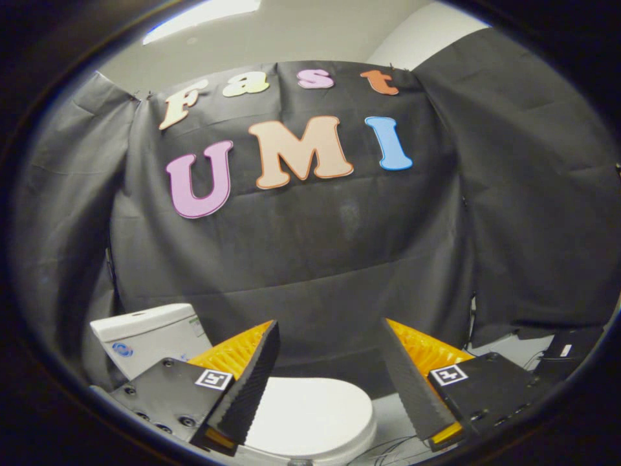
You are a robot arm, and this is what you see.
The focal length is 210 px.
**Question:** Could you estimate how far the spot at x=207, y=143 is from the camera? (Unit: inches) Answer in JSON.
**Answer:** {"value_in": 26.1}

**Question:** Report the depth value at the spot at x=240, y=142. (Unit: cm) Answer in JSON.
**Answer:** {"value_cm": 67.1}

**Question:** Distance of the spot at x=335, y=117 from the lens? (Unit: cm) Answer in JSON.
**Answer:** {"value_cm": 70.5}

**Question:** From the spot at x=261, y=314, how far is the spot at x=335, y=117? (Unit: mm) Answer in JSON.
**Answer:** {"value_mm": 859}

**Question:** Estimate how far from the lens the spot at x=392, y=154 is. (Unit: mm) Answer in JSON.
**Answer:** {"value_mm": 718}

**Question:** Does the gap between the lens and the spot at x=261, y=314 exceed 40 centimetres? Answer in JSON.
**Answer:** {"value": true}

